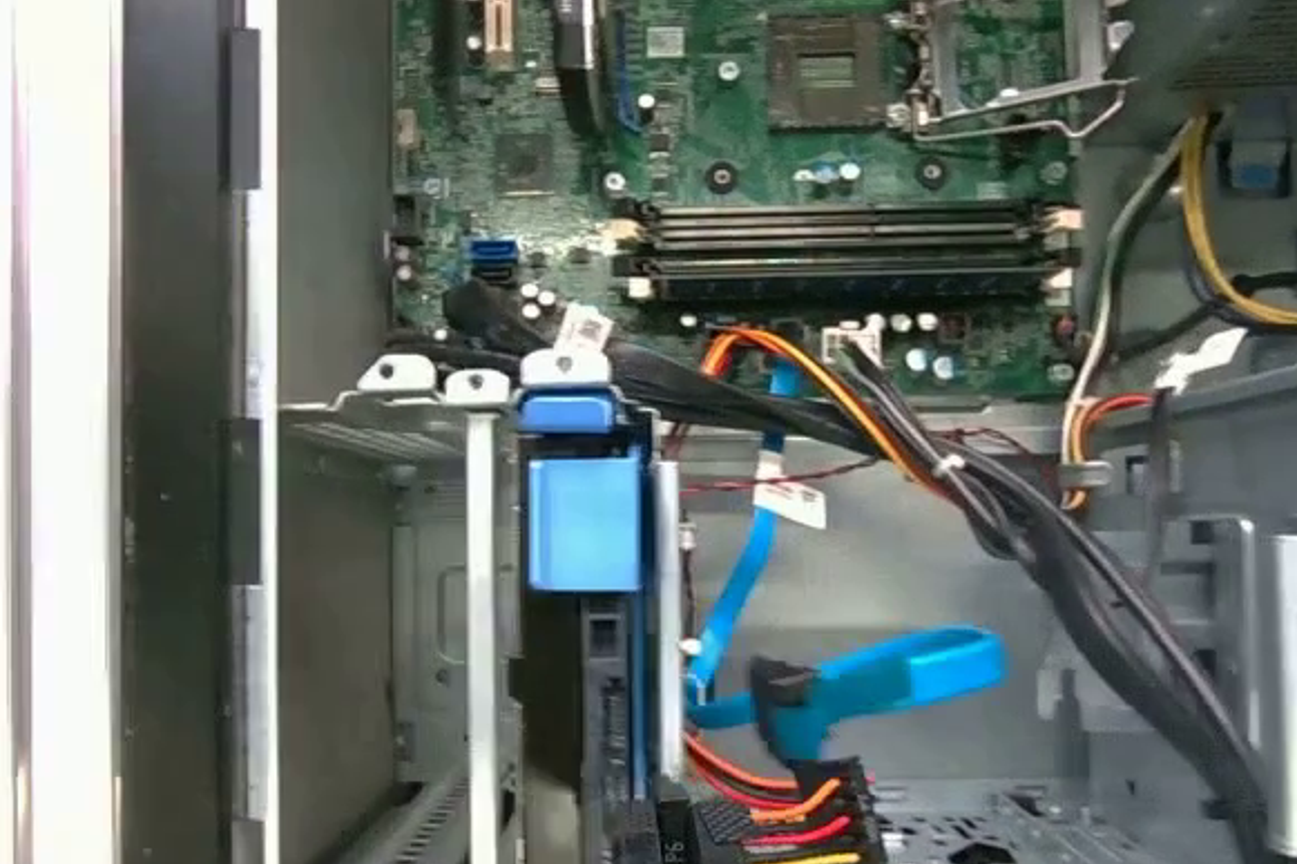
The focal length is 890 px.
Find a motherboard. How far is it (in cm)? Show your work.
Position in the image: (681, 146)
Endpoints: (392, 167), (1073, 180)
Size in the image = sqrt((1073 - 392)^2 + (180 - 167)^2) = 681 px
Actual size: about 24.5 cm
Depth = focal length * actual size / size in the image = 890 * 24.5 / 681 = 32.0 cm
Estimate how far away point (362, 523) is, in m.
0.30
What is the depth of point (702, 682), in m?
0.25
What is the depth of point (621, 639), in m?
0.18
